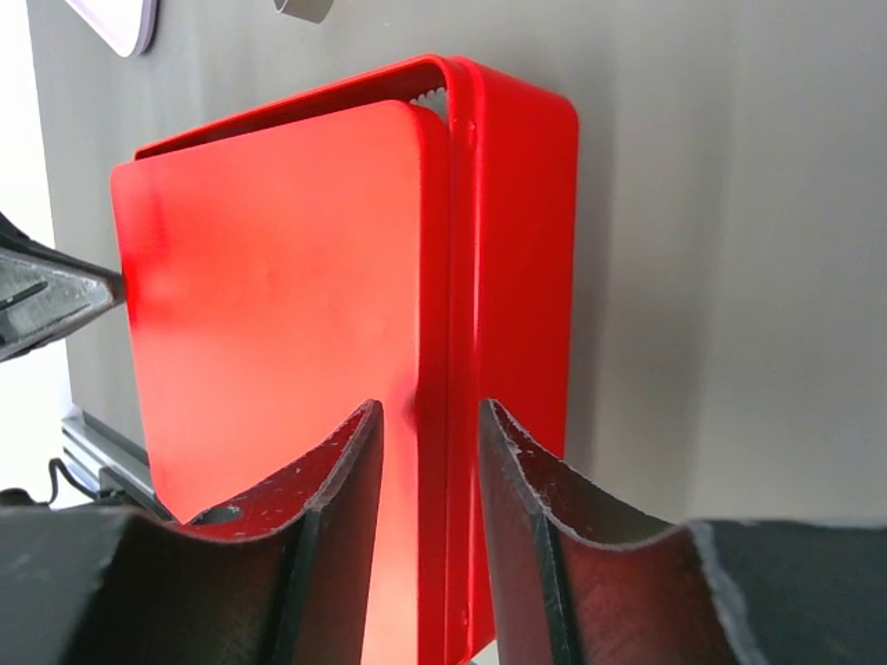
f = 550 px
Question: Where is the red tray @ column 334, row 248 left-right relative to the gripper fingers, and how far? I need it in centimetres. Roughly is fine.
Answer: 3 centimetres to the left.

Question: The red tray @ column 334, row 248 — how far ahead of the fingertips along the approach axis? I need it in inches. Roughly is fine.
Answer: About 2 inches.

